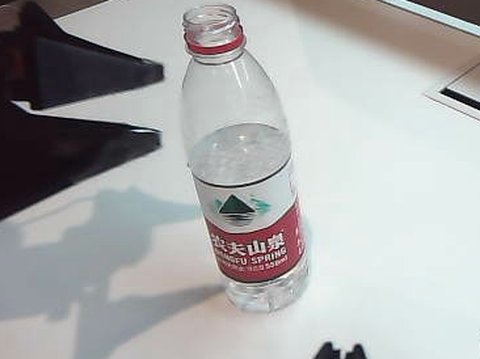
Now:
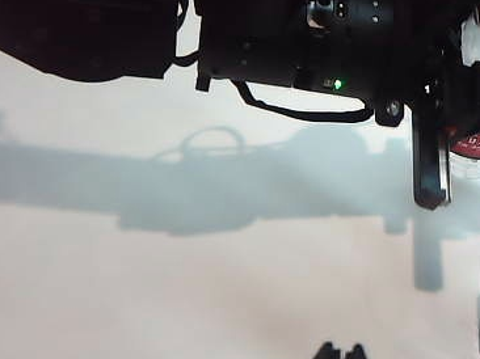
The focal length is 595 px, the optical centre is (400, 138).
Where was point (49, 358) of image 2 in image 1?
out of view
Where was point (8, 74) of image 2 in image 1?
hidden
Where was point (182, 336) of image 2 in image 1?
out of view
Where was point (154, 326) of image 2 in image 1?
out of view
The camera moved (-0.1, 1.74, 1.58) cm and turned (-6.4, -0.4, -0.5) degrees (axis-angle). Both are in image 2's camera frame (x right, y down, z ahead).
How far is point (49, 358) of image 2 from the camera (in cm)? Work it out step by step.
Match in image 1: out of view, so can't triangulate
Estimated depth ≈ 36.3 cm
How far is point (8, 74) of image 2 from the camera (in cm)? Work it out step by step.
Match in image 1: hidden, so can't triangulate
Estimated depth ≈ 56.4 cm
